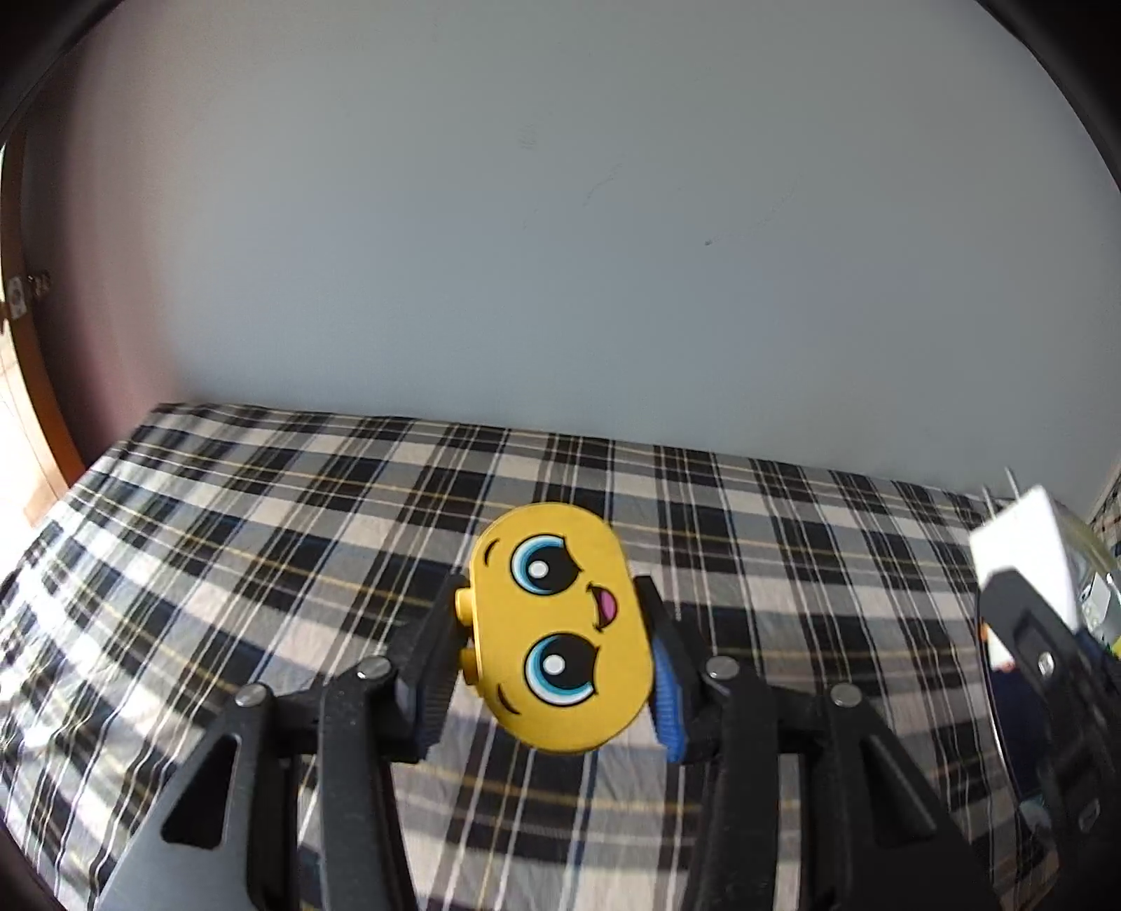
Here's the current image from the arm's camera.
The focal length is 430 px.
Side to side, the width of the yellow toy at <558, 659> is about 0.042m.
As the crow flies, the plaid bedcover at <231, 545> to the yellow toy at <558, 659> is 0.204m.
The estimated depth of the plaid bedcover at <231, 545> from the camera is 0.188m.
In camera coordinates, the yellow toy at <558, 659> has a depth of 0.085m.
